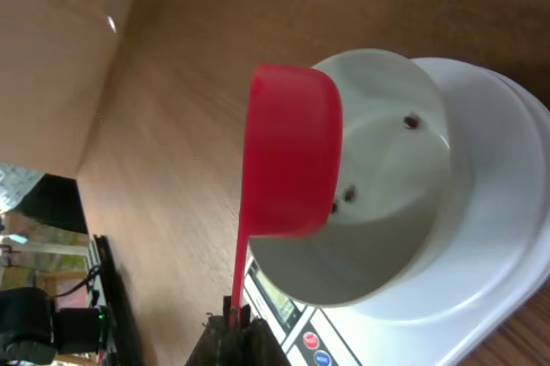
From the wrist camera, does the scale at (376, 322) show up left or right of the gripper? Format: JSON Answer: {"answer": "right"}
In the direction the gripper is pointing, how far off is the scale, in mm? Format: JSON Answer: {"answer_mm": 87}
